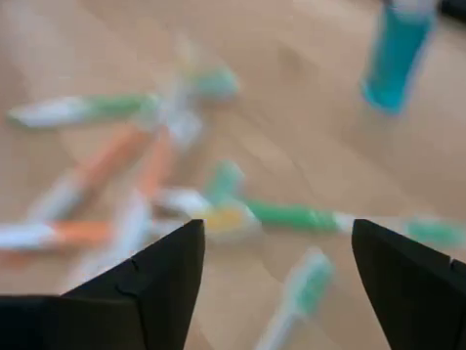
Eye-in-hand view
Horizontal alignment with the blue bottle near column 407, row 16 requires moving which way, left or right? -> Right
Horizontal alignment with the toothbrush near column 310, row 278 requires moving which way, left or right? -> Right
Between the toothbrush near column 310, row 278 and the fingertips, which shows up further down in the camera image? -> The toothbrush near column 310, row 278
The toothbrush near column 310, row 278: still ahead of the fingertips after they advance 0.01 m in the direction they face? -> Yes
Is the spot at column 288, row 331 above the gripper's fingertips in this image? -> No
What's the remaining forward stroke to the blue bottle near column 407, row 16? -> Roughly 9.3 cm
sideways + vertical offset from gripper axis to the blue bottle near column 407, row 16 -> Right: 7.5 cm and up: 7.8 cm
